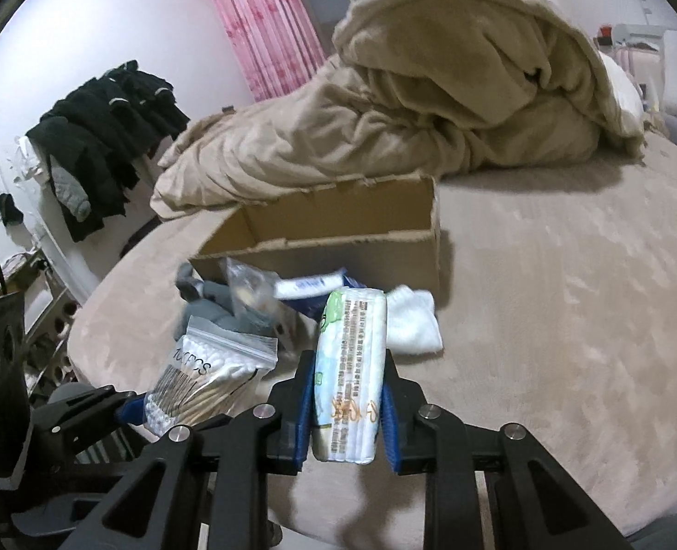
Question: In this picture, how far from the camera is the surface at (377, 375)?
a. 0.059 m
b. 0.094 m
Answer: b

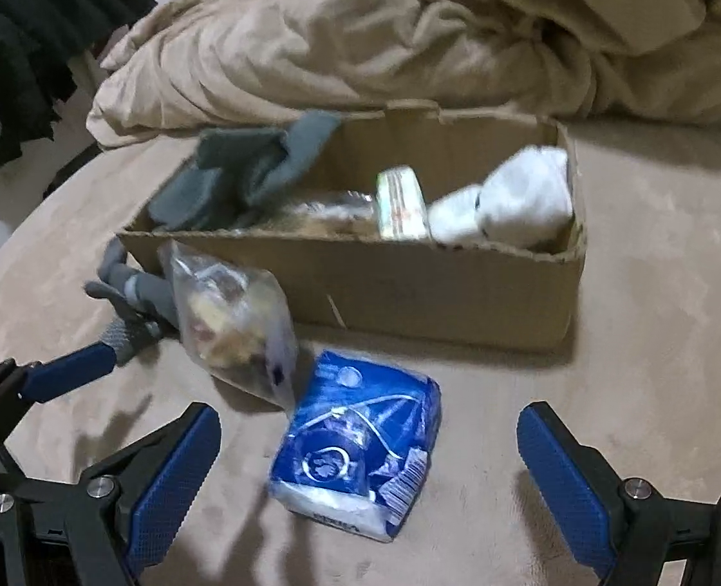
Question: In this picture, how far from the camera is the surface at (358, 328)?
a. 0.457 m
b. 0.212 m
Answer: b

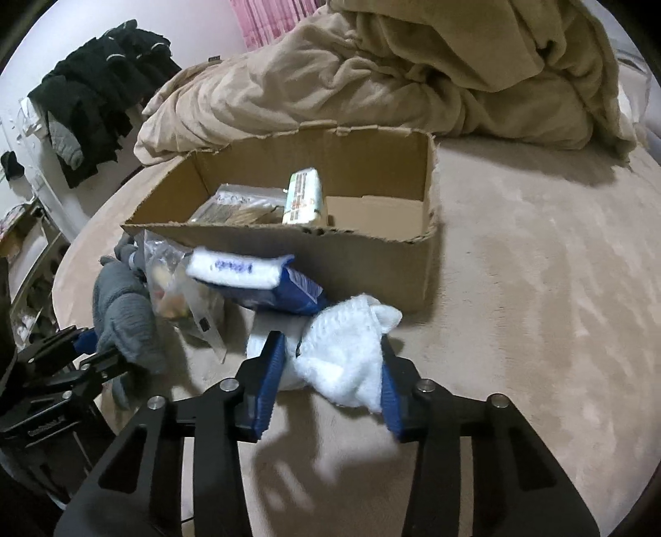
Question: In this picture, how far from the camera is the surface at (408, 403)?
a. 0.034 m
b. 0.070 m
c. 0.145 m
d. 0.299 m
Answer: b

